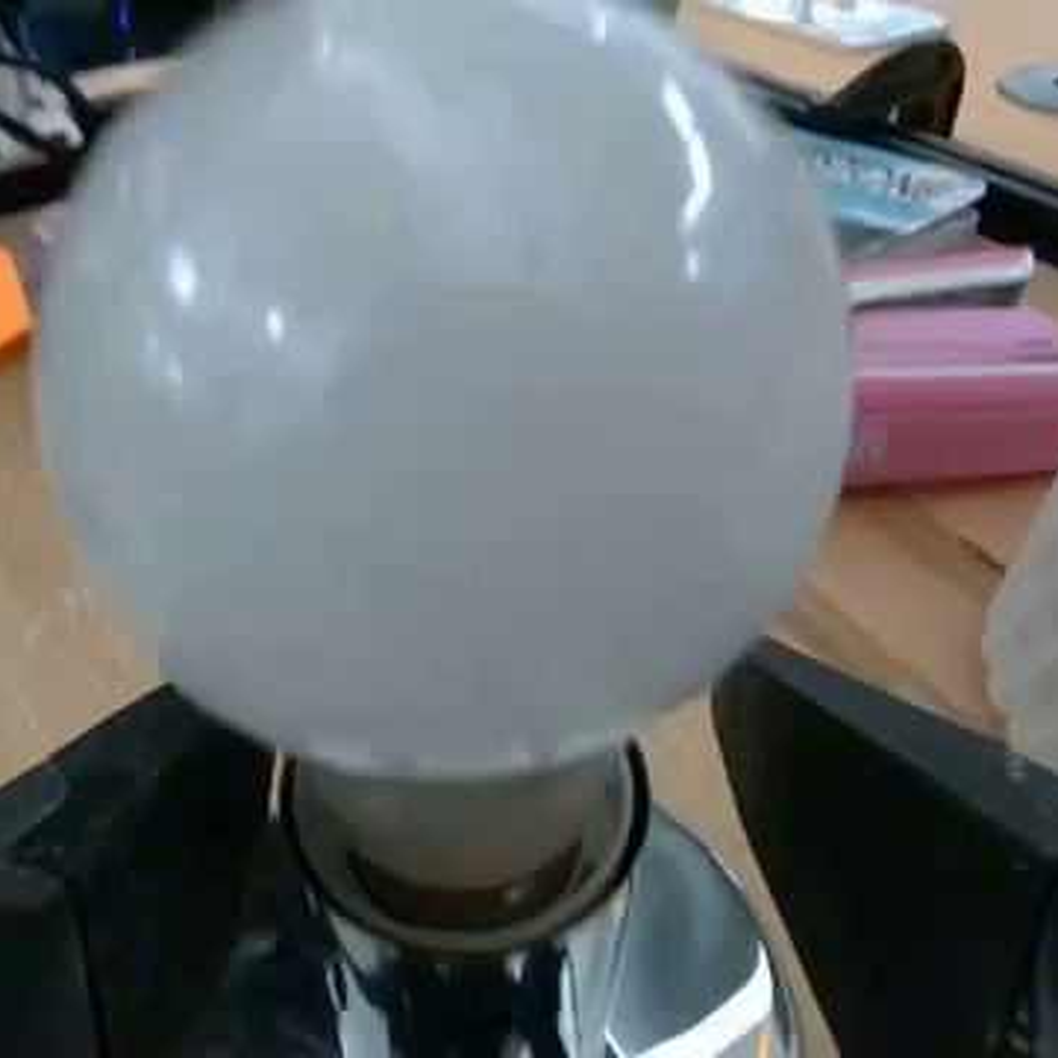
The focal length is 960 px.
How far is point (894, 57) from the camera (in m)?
0.396
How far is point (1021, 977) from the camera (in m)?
0.062
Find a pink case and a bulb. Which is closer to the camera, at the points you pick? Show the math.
Pink case: at (956, 421), depth: about 23.7 cm
Bulb: at (448, 321), depth: about 5.3 cm
Depths: 5.3 < 23.7
Closer to the camera: bulb
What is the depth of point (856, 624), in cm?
22.0
